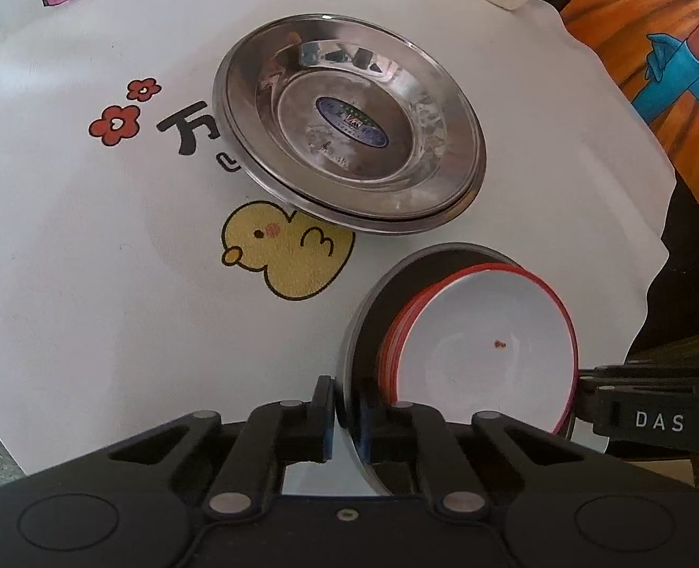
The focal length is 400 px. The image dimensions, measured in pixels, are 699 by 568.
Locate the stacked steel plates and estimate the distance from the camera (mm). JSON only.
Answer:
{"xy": [348, 133], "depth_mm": 227}

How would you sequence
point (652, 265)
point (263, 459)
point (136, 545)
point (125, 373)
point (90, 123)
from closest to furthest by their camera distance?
point (136, 545) < point (263, 459) < point (125, 373) < point (90, 123) < point (652, 265)

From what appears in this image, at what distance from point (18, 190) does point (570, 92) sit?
517 millimetres

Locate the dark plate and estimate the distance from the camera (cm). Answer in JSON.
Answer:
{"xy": [370, 329], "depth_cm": 14.8}

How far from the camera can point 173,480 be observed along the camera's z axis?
0.062 meters

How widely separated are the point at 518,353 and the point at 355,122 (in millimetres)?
163

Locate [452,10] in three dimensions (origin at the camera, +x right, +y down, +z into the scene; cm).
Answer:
(11.0, -29.3, 34.4)

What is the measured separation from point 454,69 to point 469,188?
0.161 metres

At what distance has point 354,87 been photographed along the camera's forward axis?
23.8 centimetres

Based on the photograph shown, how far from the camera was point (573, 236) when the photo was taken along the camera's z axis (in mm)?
285

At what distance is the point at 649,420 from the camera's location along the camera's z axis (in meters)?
0.111

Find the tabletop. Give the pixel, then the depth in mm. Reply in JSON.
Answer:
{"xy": [50, 272], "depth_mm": 155}

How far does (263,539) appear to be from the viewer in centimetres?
5.0

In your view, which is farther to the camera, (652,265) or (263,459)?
(652,265)

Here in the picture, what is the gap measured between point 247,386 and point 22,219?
15.0 cm

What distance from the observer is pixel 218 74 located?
18.5cm

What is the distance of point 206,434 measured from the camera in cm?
8.3

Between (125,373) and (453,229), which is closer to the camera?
(125,373)

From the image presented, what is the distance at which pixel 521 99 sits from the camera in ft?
1.065

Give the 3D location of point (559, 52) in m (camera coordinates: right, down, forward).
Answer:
(0.274, -0.304, 0.405)

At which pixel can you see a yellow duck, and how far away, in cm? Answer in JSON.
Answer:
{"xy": [285, 256], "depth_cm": 19.9}
